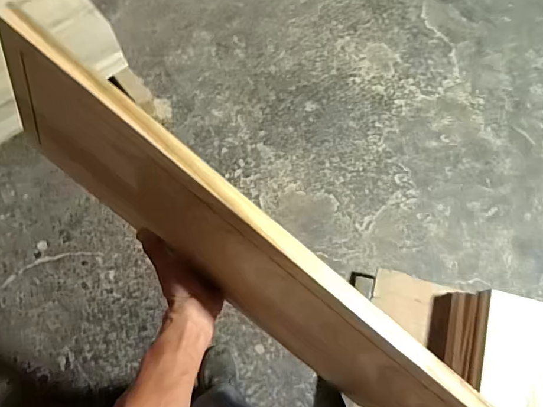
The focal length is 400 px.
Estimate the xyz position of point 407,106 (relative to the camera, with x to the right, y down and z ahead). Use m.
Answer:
(0.541, -0.379, 1.608)

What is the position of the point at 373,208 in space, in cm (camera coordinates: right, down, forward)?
(37.5, 2.0, 147.0)

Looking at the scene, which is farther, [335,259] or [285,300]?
[335,259]

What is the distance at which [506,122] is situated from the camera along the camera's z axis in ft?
5.207

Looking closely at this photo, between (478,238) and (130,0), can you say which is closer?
(478,238)

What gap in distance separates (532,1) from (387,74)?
736 mm

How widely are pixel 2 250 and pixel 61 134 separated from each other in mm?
1211

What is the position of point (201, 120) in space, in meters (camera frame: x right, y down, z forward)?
(-0.267, -0.314, 1.570)

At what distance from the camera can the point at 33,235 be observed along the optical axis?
1.422m

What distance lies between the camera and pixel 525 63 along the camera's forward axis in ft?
5.520

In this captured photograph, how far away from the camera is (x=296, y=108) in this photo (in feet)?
5.208

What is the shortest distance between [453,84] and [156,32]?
47.69 inches

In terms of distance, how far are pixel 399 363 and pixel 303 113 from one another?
129.7 centimetres

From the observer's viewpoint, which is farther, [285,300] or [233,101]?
[233,101]

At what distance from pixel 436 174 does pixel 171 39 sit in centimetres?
116.8

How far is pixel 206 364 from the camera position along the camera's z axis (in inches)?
49.28

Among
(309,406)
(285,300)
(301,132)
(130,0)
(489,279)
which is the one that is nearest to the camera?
(285,300)

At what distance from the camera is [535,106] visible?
1.611 metres

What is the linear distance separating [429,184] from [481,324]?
1.904 ft

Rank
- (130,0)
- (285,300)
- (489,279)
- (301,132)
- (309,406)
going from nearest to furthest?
(285,300) < (309,406) < (489,279) < (301,132) < (130,0)

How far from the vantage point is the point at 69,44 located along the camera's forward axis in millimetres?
1235

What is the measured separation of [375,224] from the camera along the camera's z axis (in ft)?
4.749

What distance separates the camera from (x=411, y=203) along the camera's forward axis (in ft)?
4.841
